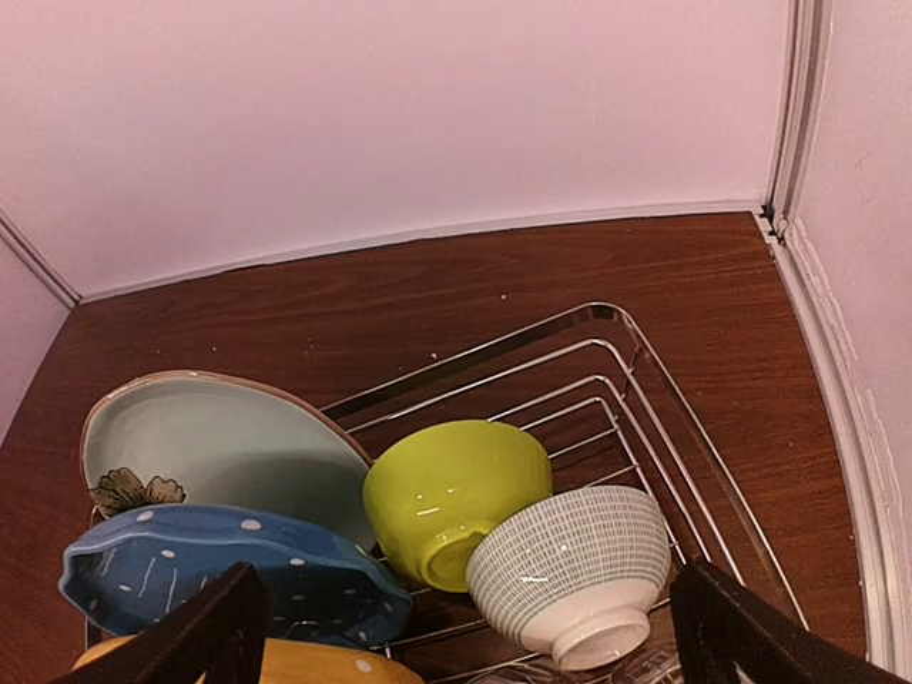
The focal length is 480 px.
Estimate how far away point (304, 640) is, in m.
0.249
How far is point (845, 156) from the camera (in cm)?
31.0
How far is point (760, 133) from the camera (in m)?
0.399
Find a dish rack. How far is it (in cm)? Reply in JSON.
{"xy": [577, 378], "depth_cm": 37.6}
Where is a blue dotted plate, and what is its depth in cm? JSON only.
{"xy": [150, 556], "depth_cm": 18.2}
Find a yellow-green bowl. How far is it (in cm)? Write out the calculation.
Pixel: (448, 483)
Opposite edges: (396, 444), (492, 528)
Size in pixels = sqrt((492 - 396)^2 + (528 - 444)^2) = 128 px
Real size: about 6.4 cm
Depth = focal length * real size / size in pixels = 480 * 6.4 / 128 = 24.0 cm
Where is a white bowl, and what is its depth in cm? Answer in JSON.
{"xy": [567, 576], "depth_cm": 19.0}
